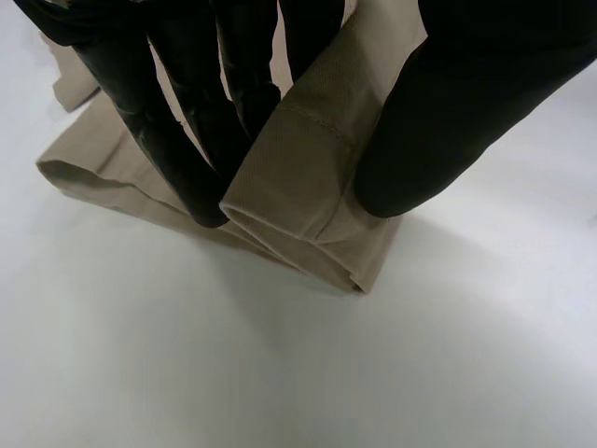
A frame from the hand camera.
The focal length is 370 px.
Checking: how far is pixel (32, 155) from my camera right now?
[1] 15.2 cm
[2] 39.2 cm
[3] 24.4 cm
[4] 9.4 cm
3

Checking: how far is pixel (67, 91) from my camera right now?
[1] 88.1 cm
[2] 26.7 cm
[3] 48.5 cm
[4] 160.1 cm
2

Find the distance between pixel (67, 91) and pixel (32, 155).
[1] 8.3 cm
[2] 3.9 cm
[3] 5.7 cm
3

